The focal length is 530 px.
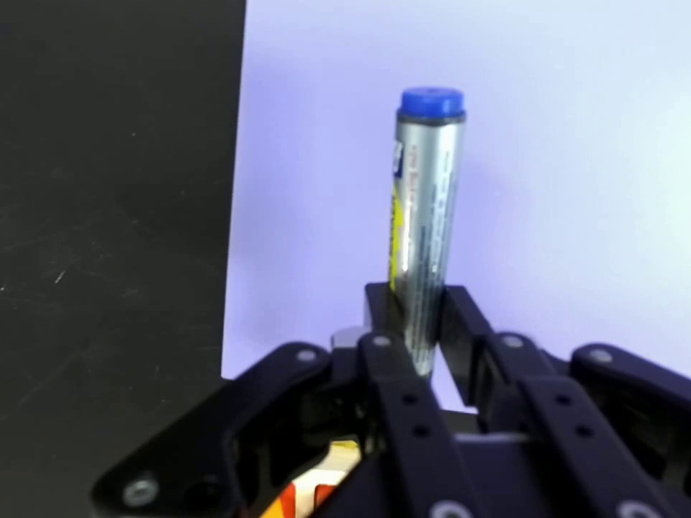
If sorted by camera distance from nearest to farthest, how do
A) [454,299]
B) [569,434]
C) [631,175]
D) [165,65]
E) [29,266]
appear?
[569,434] → [454,299] → [165,65] → [631,175] → [29,266]

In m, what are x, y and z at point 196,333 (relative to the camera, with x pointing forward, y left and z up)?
(0.258, 0.074, -0.037)

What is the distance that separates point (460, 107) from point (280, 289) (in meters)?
0.14

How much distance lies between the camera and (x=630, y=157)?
0.700 feet

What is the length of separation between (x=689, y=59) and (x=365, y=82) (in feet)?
0.38

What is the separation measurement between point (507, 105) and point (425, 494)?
0.548 feet

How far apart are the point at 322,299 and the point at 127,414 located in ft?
0.43

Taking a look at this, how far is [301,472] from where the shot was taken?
0.12 meters

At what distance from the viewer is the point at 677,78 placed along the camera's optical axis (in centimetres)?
19.9

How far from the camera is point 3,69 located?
0.649ft

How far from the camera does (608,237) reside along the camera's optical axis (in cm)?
23.1

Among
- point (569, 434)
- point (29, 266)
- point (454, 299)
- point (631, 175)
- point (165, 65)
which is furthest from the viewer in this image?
point (29, 266)

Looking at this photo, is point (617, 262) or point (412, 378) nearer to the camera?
point (412, 378)

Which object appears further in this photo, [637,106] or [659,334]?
[659,334]

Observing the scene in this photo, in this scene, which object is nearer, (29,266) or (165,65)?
(165,65)

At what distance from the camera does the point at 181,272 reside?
0.24 meters

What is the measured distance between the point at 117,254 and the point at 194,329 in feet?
0.17

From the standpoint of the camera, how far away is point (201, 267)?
0.24 metres

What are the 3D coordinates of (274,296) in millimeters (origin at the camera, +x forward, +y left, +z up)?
(246, 33, -17)

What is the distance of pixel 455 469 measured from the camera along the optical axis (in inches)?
3.08

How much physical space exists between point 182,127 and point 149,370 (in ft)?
0.43

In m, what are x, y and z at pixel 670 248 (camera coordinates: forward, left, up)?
(0.233, -0.139, 0.004)

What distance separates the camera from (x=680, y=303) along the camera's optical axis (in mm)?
247
